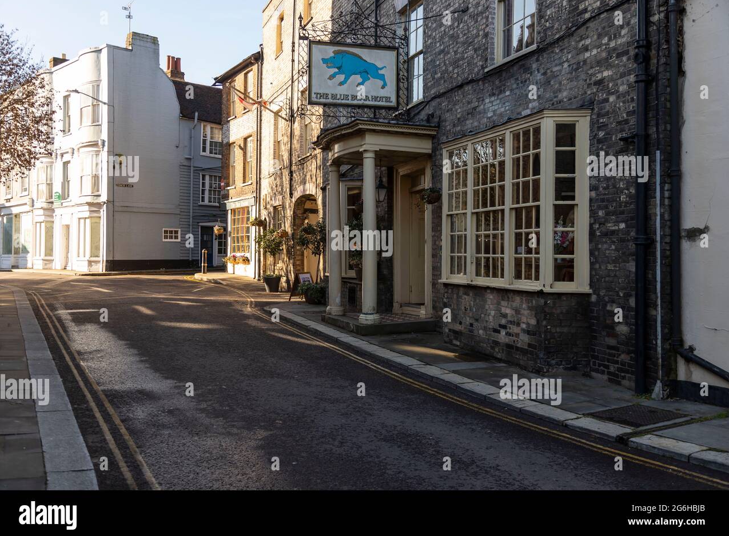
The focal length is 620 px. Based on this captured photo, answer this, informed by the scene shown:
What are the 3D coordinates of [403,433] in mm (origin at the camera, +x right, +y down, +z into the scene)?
(394, 1655, 6174)

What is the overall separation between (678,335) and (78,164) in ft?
119

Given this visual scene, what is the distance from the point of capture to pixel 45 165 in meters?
40.4

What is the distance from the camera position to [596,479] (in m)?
4.99

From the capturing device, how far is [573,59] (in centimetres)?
897

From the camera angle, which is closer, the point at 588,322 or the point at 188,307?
the point at 588,322

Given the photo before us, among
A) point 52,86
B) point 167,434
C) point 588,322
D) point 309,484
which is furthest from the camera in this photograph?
point 52,86

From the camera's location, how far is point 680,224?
750 centimetres

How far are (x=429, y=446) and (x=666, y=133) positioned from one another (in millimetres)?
4872

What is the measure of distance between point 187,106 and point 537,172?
3402cm

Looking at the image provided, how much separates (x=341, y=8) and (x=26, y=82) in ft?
30.8

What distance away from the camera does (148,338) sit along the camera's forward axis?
1165cm

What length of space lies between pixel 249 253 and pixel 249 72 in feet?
28.1

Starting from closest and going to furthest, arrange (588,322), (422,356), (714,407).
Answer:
(714,407) → (588,322) → (422,356)

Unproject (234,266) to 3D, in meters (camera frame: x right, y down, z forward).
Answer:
(-6.63, -0.07, 31.36)

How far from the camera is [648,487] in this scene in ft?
15.9

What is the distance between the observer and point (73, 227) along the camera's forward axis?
122 feet

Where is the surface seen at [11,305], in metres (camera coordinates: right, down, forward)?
(-9.64, 1.02, 16.82)

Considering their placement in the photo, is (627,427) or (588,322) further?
(588,322)

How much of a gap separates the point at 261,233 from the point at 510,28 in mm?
17939

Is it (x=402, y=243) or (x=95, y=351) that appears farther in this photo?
(x=402, y=243)

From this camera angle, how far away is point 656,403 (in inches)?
288

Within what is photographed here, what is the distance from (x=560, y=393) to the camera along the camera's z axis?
782 cm
